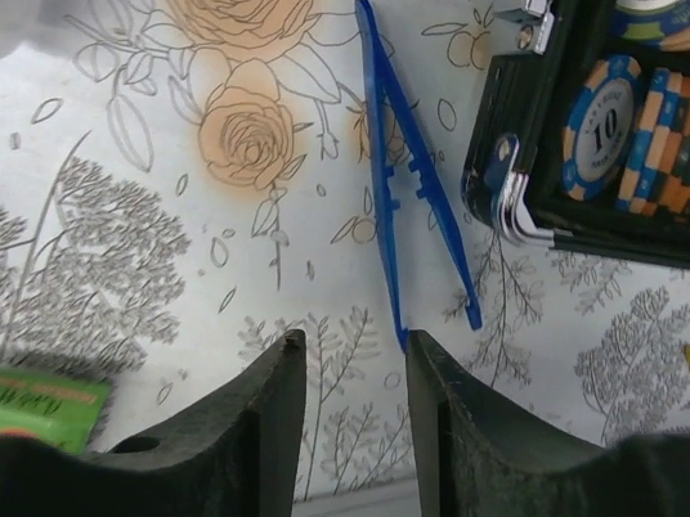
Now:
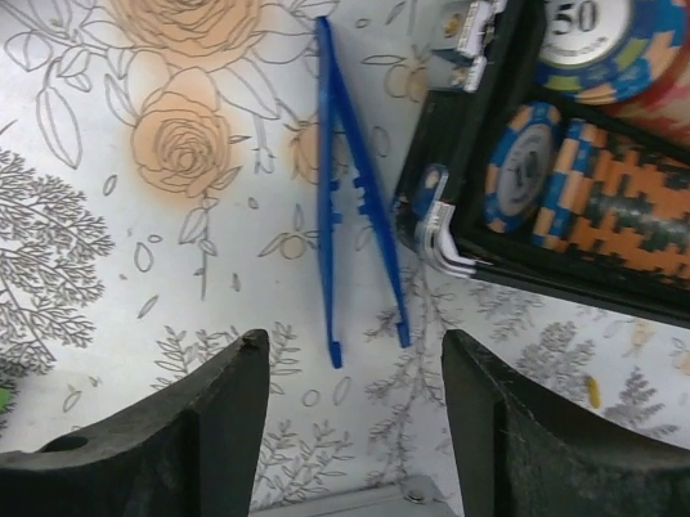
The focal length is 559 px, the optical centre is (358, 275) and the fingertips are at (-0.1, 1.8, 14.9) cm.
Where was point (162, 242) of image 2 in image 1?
[236, 236]
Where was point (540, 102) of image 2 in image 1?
[617, 55]
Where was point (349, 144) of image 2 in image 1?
[401, 127]
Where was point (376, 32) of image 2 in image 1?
[434, 0]
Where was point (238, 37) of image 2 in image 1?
[294, 23]
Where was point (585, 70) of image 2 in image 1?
[668, 13]
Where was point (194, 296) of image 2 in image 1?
[270, 287]
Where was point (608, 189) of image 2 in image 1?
out of view
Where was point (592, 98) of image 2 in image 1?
[678, 44]
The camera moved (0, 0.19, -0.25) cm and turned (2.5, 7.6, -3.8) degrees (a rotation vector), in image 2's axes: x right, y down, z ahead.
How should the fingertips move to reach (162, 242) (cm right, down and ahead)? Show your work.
Same point in image 1: (236, 236)
Lens distortion: small
With the camera's turn undone = (236, 236) rotated by (-2.5, -7.6, 3.8) degrees = (158, 249)
Parallax in y = 249 - 242 = 7 px, too small to triangulate
Depth ≈ 16.1 cm
Right of the camera = (x - centre x) * depth / focal length = (162 - 358) * 16.1 / 559 = -5.6 cm
Down from the camera = (y - centre y) * depth / focal length = (242 - 275) * 16.1 / 559 = -1.0 cm
From the fingertips = (right, down, depth) - fingertips = (-5.6, -1.0, 16.1) - (-0.1, 1.8, 14.9) = (-5.5, -2.8, 1.2) cm
If I closed now, would that point be between the fingertips? no
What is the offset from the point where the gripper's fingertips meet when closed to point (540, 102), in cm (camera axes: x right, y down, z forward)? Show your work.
Same point in image 1: (617, 55)
Lens distortion: small
With the camera's turn undone = (617, 55) rotated by (-2.5, -7.6, 3.8) degrees = (541, 107)
Parallax in y = 107 - 102 = 5 px, too small to triangulate
Depth ≈ 15.8 cm
Right of the camera = (x - centre x) * depth / focal length = (540 - 358) * 15.8 / 559 = 5.1 cm
Down from the camera = (y - centre y) * depth / focal length = (102 - 275) * 15.8 / 559 = -4.9 cm
From the fingertips = (right, down, depth) - fingertips = (5.1, -4.9, 15.8) - (-0.1, 1.8, 14.9) = (5.2, -6.7, 0.9) cm
If I closed now, would that point be between the fingertips? no
